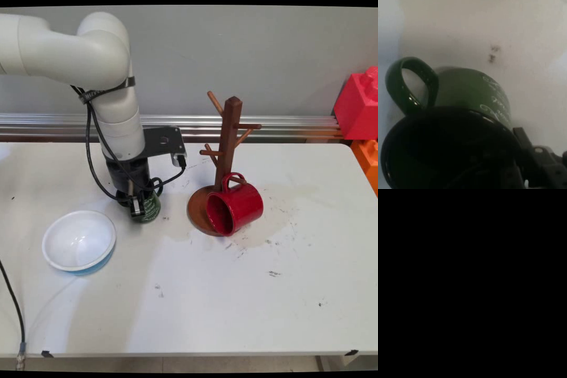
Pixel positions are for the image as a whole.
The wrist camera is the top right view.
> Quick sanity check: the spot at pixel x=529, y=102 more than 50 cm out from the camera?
No
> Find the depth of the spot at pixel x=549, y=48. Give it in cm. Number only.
23.4
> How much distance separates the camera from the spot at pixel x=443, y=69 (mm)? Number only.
241
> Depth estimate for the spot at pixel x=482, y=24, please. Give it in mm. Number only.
231
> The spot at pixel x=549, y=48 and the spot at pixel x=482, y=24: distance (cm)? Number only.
5.9
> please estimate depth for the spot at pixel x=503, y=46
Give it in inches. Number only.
9.3
